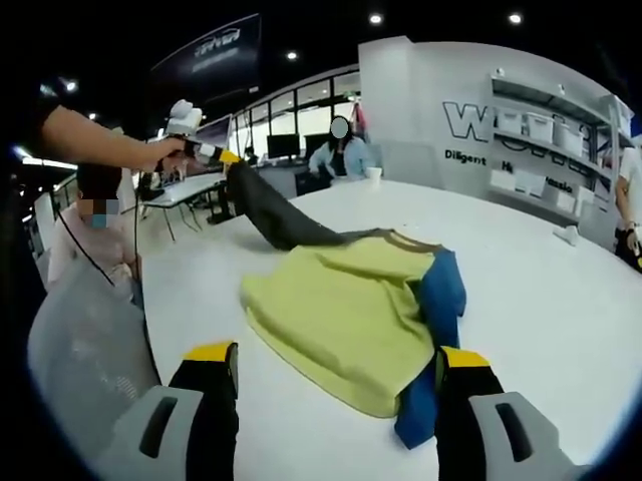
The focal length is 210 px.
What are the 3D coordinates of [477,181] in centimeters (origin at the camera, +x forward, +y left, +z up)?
(199.4, -171.8, 81.7)

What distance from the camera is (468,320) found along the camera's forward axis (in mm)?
238

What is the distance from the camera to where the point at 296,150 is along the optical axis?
2.907 m

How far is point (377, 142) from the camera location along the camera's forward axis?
244.3 cm

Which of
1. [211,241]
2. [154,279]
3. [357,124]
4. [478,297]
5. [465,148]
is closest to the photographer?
[478,297]

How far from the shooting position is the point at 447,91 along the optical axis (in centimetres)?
173.6

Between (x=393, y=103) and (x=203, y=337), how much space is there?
2844 mm

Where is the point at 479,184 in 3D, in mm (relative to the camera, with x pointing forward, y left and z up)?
(1990, -1742, 782)

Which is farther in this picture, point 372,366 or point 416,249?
point 416,249

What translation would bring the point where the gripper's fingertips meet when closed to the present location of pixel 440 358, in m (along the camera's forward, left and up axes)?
(-0.039, -0.044, 0.000)

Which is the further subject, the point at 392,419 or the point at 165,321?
the point at 165,321

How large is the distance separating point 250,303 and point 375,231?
323 millimetres

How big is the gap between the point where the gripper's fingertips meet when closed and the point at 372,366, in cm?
8.0

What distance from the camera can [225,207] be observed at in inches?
33.74

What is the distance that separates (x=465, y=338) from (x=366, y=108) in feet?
9.512

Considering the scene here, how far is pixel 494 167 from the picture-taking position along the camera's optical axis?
5.879ft

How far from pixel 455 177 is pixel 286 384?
2.715 meters

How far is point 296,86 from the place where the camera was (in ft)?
11.080

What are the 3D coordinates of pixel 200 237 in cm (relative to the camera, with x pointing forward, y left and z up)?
(52.6, 38.2, 3.7)

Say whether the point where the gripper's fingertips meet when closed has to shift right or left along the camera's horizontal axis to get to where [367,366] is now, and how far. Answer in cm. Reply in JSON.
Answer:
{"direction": "right", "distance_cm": 2.2}

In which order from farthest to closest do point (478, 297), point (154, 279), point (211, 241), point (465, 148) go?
point (465, 148), point (211, 241), point (154, 279), point (478, 297)

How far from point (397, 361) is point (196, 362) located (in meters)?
0.179

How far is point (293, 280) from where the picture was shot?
13.11 inches

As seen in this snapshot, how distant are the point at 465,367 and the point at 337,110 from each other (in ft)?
13.529

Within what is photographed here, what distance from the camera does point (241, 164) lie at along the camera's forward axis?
1.290 feet

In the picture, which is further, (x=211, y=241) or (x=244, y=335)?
(x=211, y=241)

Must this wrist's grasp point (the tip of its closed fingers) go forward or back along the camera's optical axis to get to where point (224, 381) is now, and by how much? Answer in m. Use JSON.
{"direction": "back", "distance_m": 0.065}
